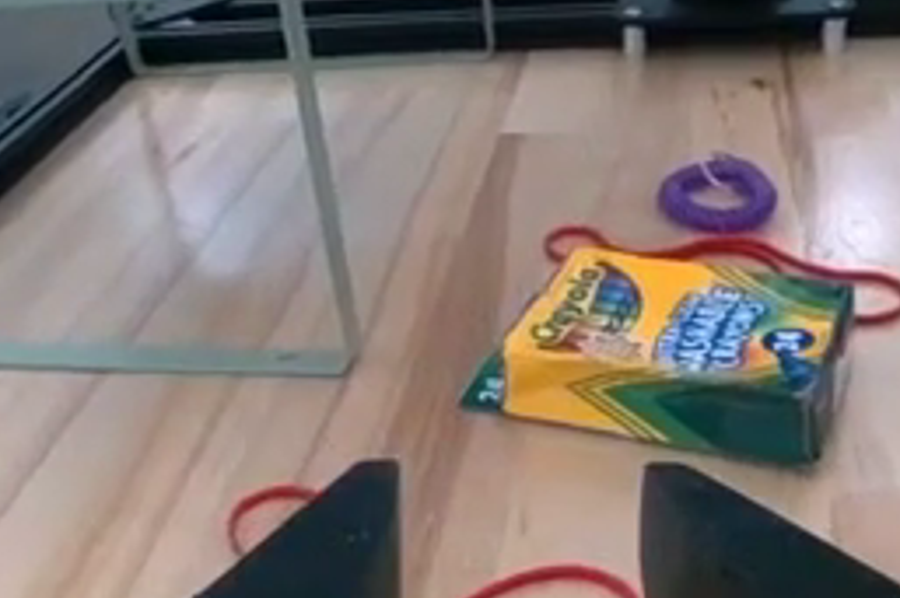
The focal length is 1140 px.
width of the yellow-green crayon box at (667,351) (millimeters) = 103
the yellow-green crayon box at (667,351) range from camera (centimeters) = 36
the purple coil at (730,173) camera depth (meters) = 0.49
